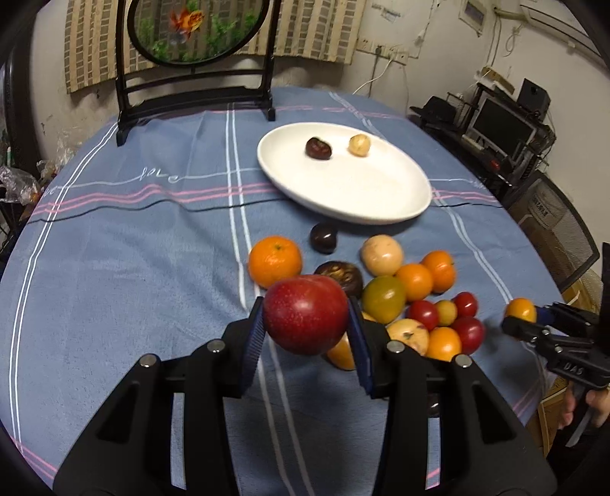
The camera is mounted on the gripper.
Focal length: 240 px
[request] Reading the photo as a north-up map, which of the red apple at (305, 315) or the dark fruit at (318, 148) would you reach first when walking in from its northern edge?
[reply] The dark fruit
[request] If a flash went off at the camera, which object would its light reach first, the red apple at (305, 315) or the dark fruit at (318, 148)?
[reply] The red apple
[request] Would the red apple at (305, 315) lead if the dark fruit at (318, 148) and the red apple at (305, 315) got reeled in toward the camera together?
[reply] Yes
